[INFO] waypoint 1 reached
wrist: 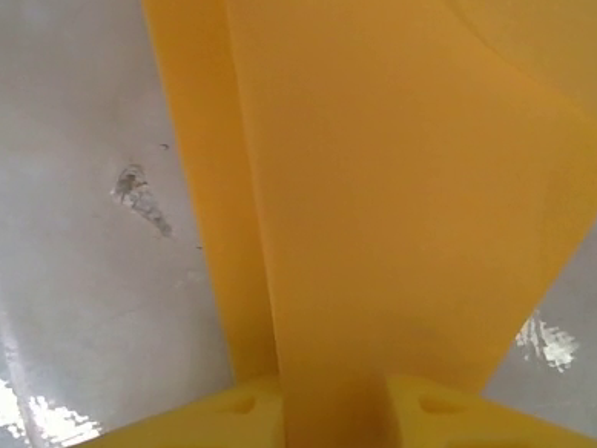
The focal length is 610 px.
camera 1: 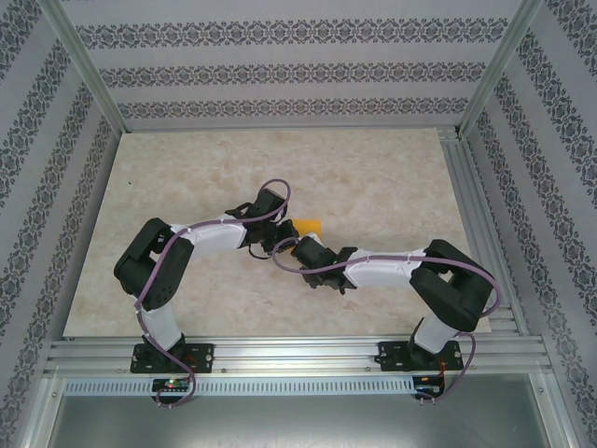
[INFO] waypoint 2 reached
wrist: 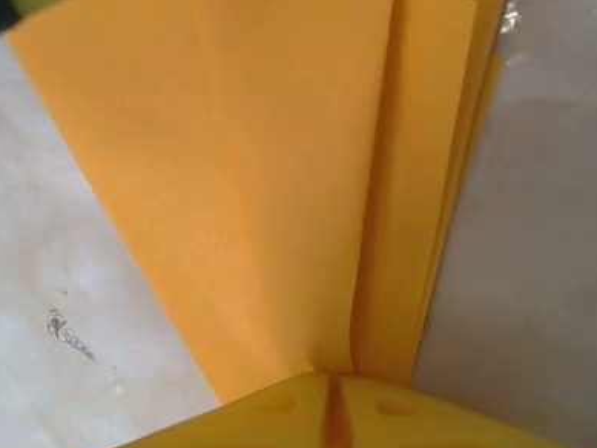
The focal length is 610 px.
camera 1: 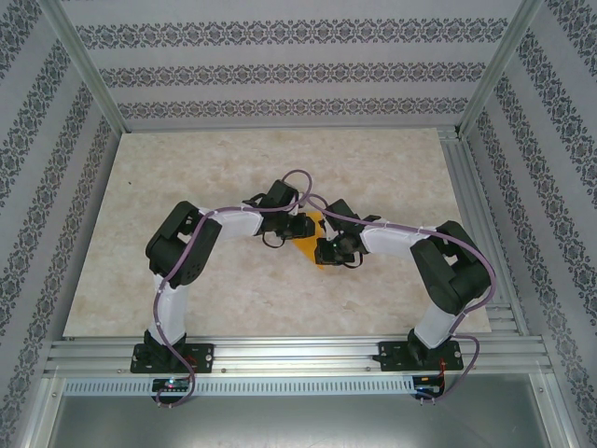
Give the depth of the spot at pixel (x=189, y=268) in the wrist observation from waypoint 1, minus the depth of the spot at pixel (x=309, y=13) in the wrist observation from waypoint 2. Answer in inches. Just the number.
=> 0.9
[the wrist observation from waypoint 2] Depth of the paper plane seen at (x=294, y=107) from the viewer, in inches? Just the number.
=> 3.1
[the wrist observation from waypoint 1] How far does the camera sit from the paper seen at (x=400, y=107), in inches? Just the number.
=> 3.7
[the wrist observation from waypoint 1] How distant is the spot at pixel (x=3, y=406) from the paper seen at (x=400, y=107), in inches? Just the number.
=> 3.0
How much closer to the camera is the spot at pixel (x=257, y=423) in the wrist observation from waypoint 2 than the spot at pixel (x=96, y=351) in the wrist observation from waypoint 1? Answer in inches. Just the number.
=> 0.8
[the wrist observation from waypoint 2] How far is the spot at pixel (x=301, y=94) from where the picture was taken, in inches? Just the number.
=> 3.1
